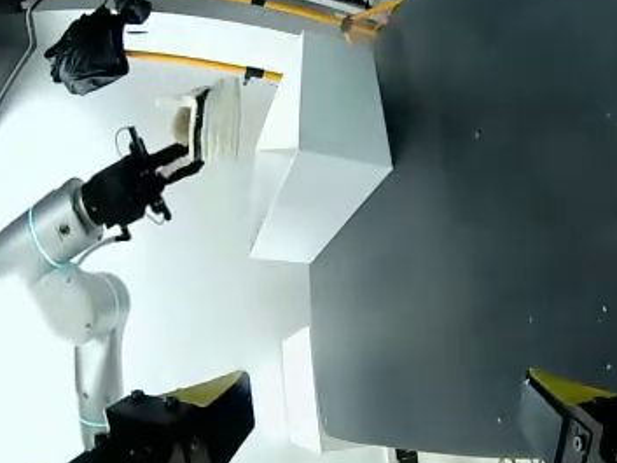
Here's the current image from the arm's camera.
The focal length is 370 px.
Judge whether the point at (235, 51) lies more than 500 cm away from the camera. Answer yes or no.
no
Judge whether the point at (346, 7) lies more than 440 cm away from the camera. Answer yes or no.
no
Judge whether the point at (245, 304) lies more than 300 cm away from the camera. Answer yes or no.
no
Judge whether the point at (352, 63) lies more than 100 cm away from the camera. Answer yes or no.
no
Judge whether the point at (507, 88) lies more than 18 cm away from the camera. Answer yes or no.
yes
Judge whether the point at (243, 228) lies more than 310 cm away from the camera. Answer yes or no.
no
